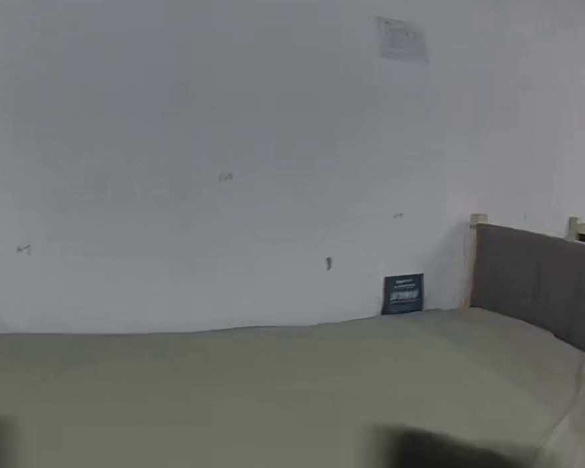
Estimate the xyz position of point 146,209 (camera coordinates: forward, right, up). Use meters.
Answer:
(1.059, -0.427, 0.078)

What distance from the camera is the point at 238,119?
3.673 ft

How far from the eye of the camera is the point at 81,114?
961 millimetres

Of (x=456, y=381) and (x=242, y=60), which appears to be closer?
(x=456, y=381)

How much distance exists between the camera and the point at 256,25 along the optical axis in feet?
3.621

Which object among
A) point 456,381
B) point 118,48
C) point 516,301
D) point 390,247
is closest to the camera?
point 456,381

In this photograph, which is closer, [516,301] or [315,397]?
[315,397]

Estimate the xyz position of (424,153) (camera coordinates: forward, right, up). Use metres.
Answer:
(1.351, 0.493, 0.292)

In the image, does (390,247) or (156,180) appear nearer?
(156,180)

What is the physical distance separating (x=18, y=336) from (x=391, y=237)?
1284 mm

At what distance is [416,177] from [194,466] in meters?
1.181

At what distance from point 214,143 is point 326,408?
79.4 centimetres

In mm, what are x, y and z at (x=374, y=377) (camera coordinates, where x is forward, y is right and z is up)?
(839, 204, -326)

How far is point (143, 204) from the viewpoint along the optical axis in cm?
105.4

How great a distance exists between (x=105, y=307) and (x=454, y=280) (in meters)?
1.300

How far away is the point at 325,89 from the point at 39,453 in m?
1.238

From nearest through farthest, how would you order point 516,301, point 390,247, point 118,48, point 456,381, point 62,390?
point 62,390
point 456,381
point 118,48
point 516,301
point 390,247

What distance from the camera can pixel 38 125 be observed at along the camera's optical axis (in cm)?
92.0

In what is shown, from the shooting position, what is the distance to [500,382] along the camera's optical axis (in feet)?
2.577

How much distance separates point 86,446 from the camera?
496mm

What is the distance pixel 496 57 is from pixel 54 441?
1.990 meters

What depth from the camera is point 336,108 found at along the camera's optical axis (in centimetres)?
122.1

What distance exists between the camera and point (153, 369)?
816 millimetres
